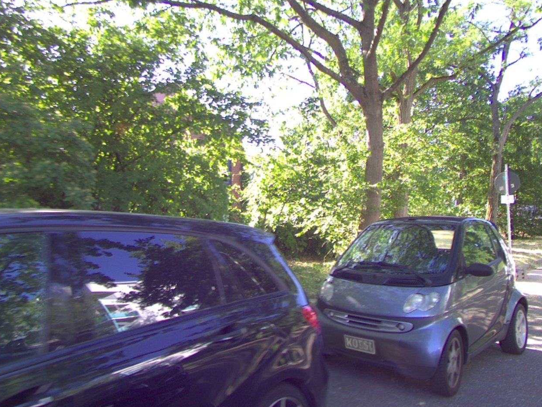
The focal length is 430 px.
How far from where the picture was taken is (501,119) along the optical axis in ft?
66.9

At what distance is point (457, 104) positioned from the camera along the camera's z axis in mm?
22602

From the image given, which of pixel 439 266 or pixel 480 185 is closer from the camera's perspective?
pixel 439 266

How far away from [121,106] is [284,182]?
171 inches

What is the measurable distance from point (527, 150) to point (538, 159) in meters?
2.70

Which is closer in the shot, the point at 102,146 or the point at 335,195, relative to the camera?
the point at 102,146

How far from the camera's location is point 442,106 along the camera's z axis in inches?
1085

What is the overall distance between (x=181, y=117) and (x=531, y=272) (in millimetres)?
10830

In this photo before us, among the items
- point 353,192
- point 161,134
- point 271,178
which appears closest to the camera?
point 161,134

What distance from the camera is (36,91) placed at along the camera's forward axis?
413 centimetres

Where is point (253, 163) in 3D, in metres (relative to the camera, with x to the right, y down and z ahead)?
(-0.36, -0.75, 8.42)

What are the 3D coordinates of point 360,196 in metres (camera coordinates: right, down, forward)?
(2.33, -0.17, 11.74)

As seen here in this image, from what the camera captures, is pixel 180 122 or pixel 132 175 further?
pixel 180 122

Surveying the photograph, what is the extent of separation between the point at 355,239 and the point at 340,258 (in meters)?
0.33

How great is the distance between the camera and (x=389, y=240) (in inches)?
192

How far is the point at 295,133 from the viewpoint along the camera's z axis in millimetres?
32508

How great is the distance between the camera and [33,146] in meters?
4.18

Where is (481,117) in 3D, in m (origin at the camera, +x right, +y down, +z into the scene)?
(12.06, -4.80, 26.53)

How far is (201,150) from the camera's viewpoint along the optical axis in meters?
8.67

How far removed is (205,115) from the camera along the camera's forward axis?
6.61 metres

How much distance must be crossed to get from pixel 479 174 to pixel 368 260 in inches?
1041

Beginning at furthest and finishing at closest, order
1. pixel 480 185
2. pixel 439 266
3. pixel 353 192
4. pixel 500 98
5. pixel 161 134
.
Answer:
pixel 480 185 → pixel 500 98 → pixel 353 192 → pixel 161 134 → pixel 439 266

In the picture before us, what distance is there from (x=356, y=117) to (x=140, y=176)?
7540 millimetres
